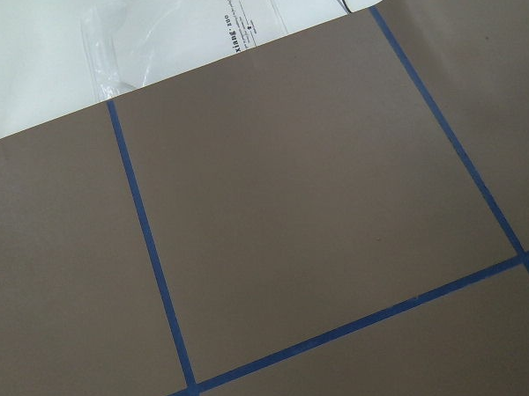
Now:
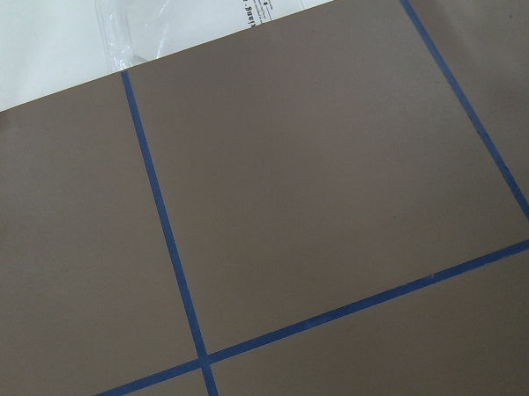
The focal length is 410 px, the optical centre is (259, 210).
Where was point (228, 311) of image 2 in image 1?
[216, 338]
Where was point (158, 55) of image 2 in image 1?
[144, 83]
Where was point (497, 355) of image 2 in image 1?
[483, 376]
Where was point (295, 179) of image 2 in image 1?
[280, 205]
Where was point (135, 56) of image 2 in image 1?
[122, 83]
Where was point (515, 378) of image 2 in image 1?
out of view
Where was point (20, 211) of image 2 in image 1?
[8, 243]
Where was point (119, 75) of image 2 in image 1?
[105, 104]
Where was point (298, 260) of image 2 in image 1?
[284, 285]
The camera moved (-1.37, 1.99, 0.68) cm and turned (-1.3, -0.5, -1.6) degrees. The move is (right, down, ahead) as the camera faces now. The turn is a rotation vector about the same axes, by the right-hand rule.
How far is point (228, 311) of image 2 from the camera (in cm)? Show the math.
Match in image 1: (216, 338)
Lens distortion: small
Without the rotation = (216, 338) rotated by (1.3, 0.5, 1.6) degrees = (216, 327)
Disparity in y = 327 - 311 = 16 px
Pixels from centre = 327 - 210 = 117 px
Depth = (focal length * move down - pixels from centre * move ahead) / disparity = (410 * 1.99 - 117 * 0.68) / 16 = (815.9 - 79.56) / 16 = 736.34 / 16 = 46.0 cm
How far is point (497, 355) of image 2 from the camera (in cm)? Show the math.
Match in image 1: (483, 376)
Lens distortion: small
Without the rotation = (483, 376) rotated by (1.3, 0.5, 1.6) degrees = (481, 372)
Disparity in y = 372 - 355 = 17 px
Pixels from centre = 372 - 210 = 162 px
Depth = (focal length * move down - pixels from centre * move ahead) / disparity = (410 * 1.99 - 162 * 0.68) / 17 = (815.9 - 110.16) / 17 = 705.74 / 17 = 41.5 cm
